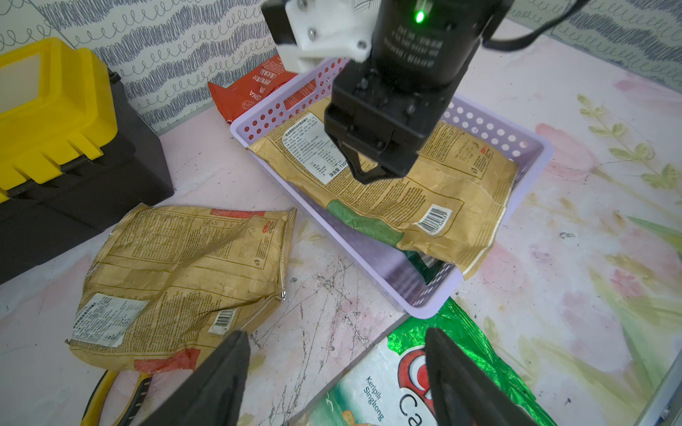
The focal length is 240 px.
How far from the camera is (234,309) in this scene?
0.933 feet

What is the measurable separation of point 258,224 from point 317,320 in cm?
14.4

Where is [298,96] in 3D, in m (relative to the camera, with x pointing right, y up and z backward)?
(-0.064, 0.172, -0.397)

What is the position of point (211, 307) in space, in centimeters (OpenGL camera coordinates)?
(-15.3, -11.4, -29.1)

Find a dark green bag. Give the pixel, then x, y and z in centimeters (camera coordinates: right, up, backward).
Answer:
[420,263], at (10.8, -6.9, -31.2)

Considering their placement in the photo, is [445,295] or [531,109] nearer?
[445,295]

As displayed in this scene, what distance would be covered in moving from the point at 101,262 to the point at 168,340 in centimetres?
16.7

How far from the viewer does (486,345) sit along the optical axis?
0.257 meters

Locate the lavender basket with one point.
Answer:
(416, 299)

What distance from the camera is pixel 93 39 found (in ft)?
1.164

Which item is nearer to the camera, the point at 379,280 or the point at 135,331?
the point at 379,280

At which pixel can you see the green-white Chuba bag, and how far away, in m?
(405, 387), 0.255 m

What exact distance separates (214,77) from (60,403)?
0.520m

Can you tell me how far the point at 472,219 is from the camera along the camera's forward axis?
0.258 m

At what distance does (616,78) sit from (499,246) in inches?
15.68

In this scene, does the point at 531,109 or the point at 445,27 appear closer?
the point at 445,27

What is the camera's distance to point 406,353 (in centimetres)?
26.6

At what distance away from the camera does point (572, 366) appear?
0.251m

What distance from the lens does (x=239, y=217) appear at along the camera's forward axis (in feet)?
1.196

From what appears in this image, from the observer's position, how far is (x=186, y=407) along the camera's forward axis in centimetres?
6.0
